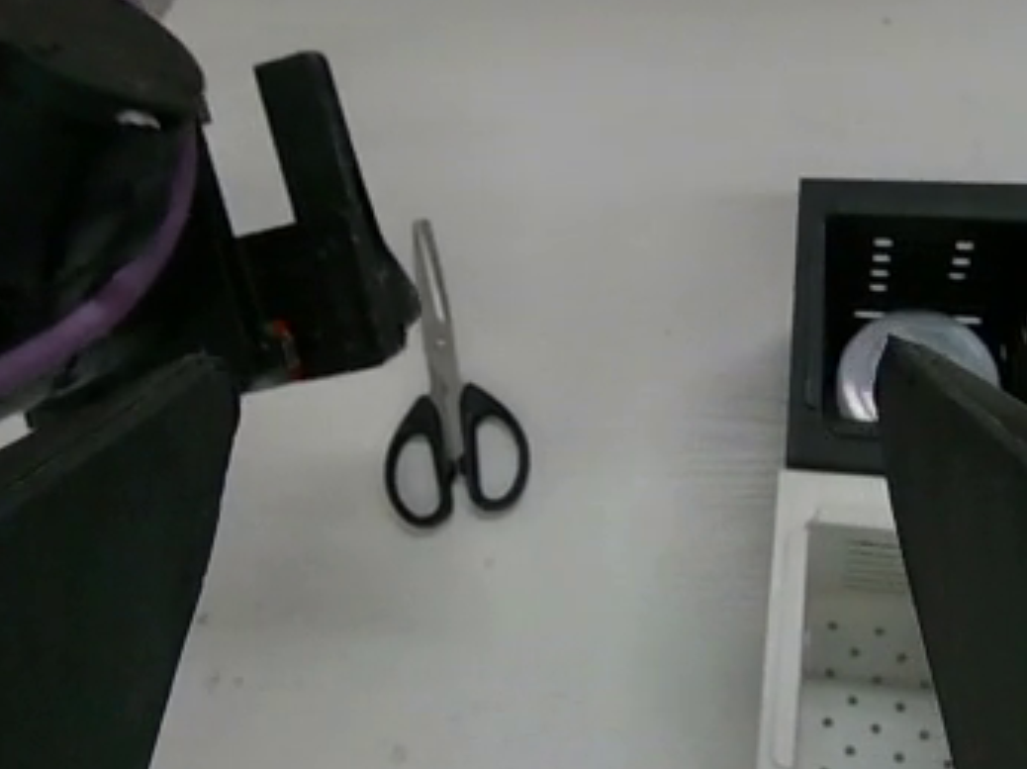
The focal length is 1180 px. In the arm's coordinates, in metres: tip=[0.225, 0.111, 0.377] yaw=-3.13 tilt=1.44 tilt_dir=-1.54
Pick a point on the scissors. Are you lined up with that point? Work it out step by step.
Scissors: at (446, 408)
Spot straight below the gripper: (744, 761)
Error right in the image ≈ -0.123 m
Error up in the image ≈ 0.150 m
Image right, in the arm's axes = (cos(yaw), sin(yaw)) = (cos(-3.13), sin(-3.13)) = (-1.000, -0.012)
Image up, in the arm's axes = (-sin(yaw), cos(yaw)) = (0.012, -1.000)
Move = error right × image right + error up × image up = -0.123 × (-1.000, -0.012) + 0.150 × (0.012, -1.000) = (0.125, -0.149) m
Target = tip + move = (0.225, 0.111) + (0.125, -0.149) = (0.350, -0.038) m
Distance to move = √(0.125² + (-0.149)²) = 0.194 m
Lined up (within 0.02 m)? 0.194 ≥ 0.02, so no
